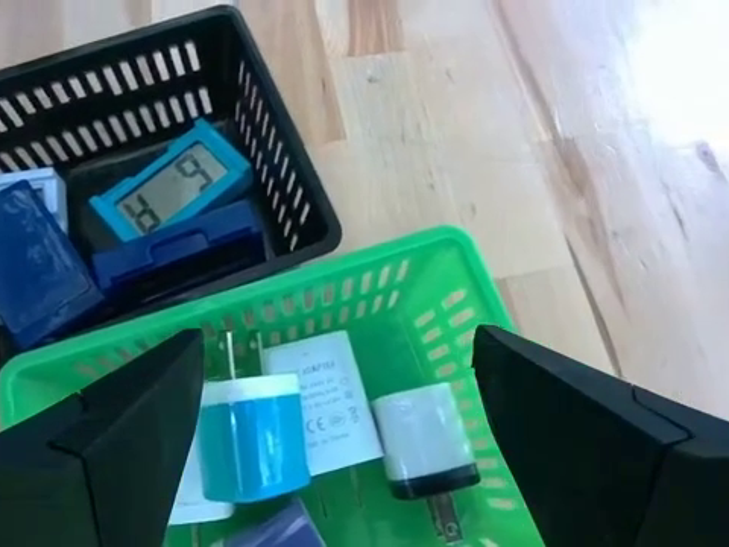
Prompt: What gripper opening do I need for the white plug (cm)?
Response: 2.8 cm wide.

Prompt: How far is the white plug at column 422, row 441 to the teal-and-white cylinder at column 252, row 438 (cm)?
Response: Straight line: 5.8 cm.

Prompt: Between the blue display and the white plug, which is further from where the shot was taken?
Response: The blue display is further away.

